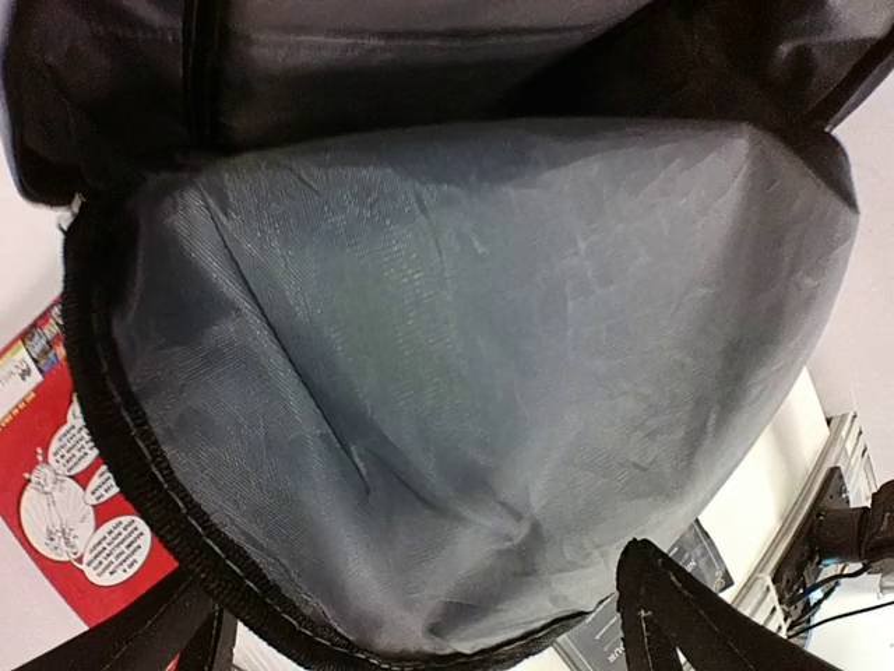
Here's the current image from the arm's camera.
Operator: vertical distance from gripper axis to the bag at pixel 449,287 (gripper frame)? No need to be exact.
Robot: 51 mm up
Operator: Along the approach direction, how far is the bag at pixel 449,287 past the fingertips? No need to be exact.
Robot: approx. 32 mm
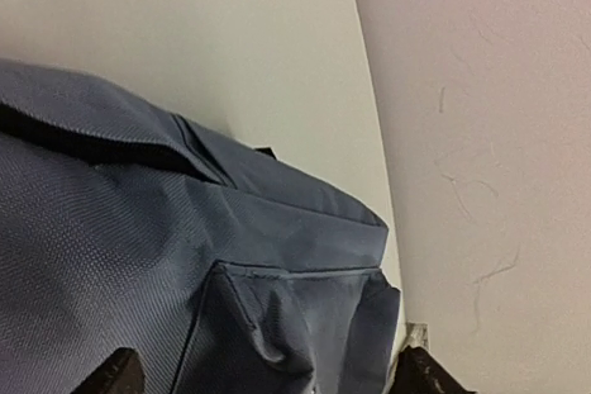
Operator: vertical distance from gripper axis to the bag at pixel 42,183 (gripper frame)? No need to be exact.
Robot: 26 mm up
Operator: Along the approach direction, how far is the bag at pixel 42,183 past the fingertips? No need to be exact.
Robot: approx. 41 mm
